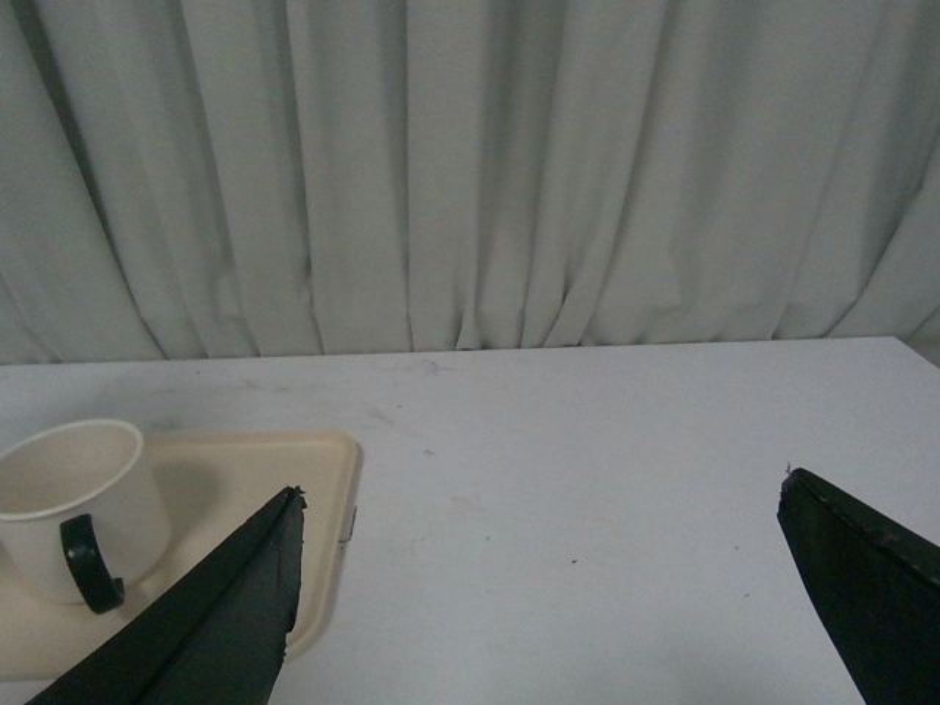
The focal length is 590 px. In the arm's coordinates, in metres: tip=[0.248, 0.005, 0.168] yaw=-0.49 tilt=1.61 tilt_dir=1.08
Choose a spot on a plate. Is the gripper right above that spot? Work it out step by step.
Plate: at (316, 469)
Spot straight below the gripper: below the picture
Error right in the picture ≈ -0.144 m
Error up in the picture ≈ 0.320 m
Picture right, in the arm's axes = (cos(yaw), sin(yaw)) = (cos(-0.49), sin(-0.49)) = (0.882, -0.471)
Picture up, in the arm's axes = (-sin(yaw), cos(yaw)) = (0.471, 0.882)
Move = error right × picture right + error up × picture up = -0.144 × (0.882, -0.471) + 0.320 × (0.471, 0.882) = (0.024, 0.350) m
New position = tip + move = (0.248, 0.005) + (0.024, 0.350) = (0.272, 0.355) m
Distance to move = √(0.024² + 0.350²) = 0.351 m
Lined up (within 0.02 m)? 0.351 ≥ 0.02, so no
